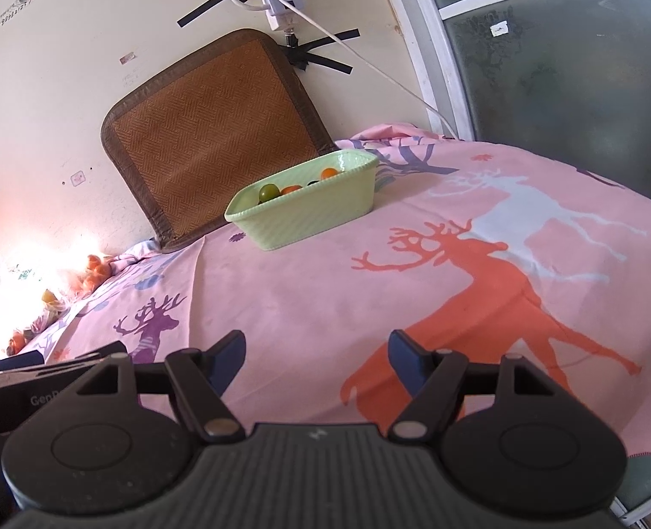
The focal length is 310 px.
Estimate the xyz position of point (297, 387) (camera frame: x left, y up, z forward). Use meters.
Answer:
(0.016, -0.069, 0.171)

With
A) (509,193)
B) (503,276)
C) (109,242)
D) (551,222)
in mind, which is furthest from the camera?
(109,242)

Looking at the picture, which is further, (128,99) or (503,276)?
(128,99)

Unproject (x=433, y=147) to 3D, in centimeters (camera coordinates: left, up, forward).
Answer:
(-17.1, 18.2, 45.5)

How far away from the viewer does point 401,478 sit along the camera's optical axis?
43mm

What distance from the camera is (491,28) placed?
35.4 centimetres

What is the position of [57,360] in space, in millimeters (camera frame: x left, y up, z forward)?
(330, -122, 277)

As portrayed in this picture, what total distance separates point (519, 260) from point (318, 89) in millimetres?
522

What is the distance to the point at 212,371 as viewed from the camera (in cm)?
9.5

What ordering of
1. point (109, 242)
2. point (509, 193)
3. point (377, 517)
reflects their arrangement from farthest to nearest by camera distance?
point (109, 242)
point (509, 193)
point (377, 517)

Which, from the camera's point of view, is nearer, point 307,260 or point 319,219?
point 307,260

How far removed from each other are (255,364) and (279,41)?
0.576 meters

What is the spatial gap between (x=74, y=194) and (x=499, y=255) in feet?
2.337

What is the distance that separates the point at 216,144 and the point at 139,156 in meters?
0.153

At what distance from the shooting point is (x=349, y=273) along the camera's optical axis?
9.79 inches

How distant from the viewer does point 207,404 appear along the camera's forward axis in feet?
0.206

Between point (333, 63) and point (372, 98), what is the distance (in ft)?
0.358

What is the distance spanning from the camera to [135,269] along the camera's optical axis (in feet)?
1.659

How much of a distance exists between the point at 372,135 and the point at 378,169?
0.176 meters

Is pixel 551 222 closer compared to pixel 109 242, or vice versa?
pixel 551 222

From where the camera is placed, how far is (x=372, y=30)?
1.753 feet

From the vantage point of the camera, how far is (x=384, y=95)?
0.599 m

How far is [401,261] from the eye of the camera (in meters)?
0.239
